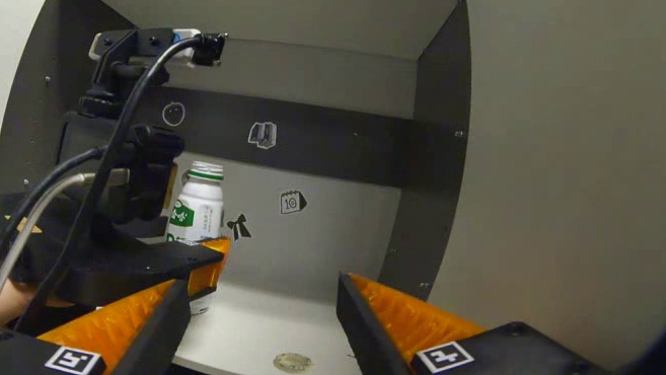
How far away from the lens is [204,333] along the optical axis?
0.994 feet

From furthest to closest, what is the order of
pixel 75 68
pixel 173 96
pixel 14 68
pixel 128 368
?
pixel 173 96 → pixel 75 68 → pixel 14 68 → pixel 128 368

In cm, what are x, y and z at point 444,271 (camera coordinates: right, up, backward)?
(8.5, -7.2, -22.7)

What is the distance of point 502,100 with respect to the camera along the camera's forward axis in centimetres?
17.9

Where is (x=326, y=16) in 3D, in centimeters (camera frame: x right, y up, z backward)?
(0.2, 24.5, -36.4)

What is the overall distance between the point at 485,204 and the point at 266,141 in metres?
0.355

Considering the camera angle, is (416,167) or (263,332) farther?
(416,167)

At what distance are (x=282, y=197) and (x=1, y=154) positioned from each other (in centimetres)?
39.7

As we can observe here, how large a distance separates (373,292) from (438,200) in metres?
0.202

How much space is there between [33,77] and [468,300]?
50.5cm

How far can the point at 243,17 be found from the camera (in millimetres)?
385

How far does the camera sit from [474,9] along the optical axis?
0.206 metres

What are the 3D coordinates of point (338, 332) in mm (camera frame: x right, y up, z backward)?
(17, -212, -381)

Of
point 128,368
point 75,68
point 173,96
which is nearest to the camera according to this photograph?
point 128,368

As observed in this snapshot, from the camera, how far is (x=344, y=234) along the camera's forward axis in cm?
48.6

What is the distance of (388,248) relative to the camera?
483 mm

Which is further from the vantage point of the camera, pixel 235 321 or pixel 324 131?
pixel 324 131

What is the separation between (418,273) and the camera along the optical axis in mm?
326

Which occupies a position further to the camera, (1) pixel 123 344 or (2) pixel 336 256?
(2) pixel 336 256

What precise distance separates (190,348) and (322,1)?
18.09 inches

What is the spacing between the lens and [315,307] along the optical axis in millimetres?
449

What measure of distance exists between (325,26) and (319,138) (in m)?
0.184

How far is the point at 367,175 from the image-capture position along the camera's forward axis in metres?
0.478
